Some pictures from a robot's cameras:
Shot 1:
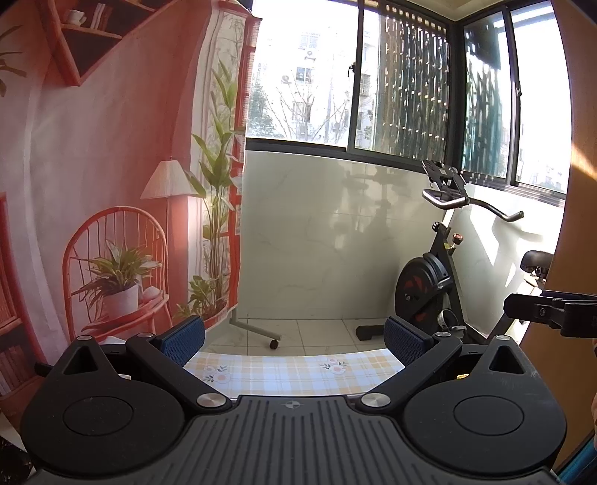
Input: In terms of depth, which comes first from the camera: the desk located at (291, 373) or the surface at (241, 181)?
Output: the desk located at (291, 373)
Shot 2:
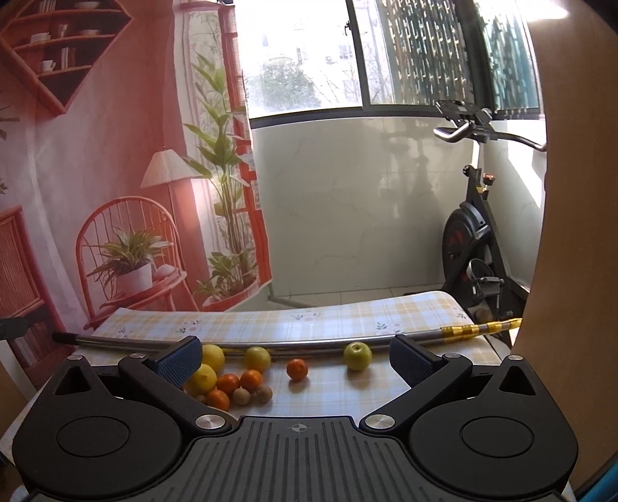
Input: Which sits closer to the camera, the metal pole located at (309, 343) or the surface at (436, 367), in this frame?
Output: the surface at (436, 367)
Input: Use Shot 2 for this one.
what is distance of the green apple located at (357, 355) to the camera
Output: 43.8 cm
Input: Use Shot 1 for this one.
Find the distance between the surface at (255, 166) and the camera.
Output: 138.1 cm
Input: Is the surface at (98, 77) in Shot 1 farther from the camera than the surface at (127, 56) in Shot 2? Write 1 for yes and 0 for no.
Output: 0
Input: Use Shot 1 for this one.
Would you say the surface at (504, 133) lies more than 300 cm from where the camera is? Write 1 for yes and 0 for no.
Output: 0
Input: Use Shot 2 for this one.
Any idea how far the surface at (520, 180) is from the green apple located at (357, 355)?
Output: 118.2 cm
